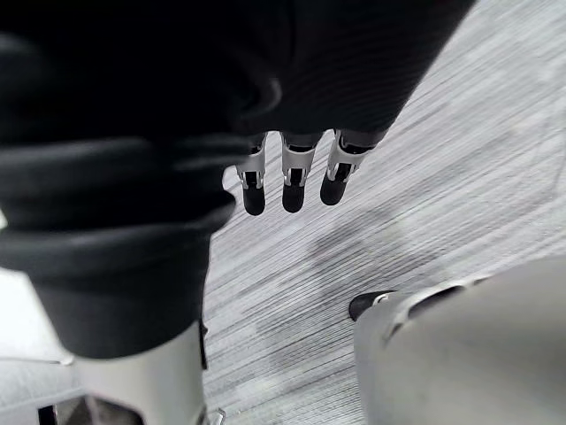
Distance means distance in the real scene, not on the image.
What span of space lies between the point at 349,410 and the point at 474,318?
505mm

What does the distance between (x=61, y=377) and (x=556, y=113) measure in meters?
0.94

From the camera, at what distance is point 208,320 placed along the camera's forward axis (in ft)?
2.26

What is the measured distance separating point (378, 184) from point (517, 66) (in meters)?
0.34

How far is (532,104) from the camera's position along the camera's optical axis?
0.48m

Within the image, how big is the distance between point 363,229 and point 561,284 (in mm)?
444

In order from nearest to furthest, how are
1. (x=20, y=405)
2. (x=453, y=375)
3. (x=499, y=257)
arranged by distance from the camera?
1. (x=453, y=375)
2. (x=20, y=405)
3. (x=499, y=257)

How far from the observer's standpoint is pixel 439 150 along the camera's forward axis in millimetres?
533

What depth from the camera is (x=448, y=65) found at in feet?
1.81

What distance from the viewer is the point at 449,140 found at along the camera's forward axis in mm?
529

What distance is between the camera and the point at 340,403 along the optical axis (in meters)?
0.54

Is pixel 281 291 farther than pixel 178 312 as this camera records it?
Yes

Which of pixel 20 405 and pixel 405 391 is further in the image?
pixel 20 405

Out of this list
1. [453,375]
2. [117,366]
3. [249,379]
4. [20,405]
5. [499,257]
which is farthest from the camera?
[249,379]

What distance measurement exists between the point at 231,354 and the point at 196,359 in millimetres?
643

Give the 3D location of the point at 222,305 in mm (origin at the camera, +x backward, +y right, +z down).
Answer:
(-680, -135, 206)

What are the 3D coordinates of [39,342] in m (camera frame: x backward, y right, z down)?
(-0.392, -0.350, 0.175)

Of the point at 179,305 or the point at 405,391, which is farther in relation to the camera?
the point at 405,391

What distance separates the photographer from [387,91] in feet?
0.22

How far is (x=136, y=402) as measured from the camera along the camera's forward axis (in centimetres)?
6.4

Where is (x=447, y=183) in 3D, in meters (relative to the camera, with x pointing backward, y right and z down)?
(-0.518, 0.334, -0.078)

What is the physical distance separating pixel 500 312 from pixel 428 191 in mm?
453

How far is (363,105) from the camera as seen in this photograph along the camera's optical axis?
71 millimetres
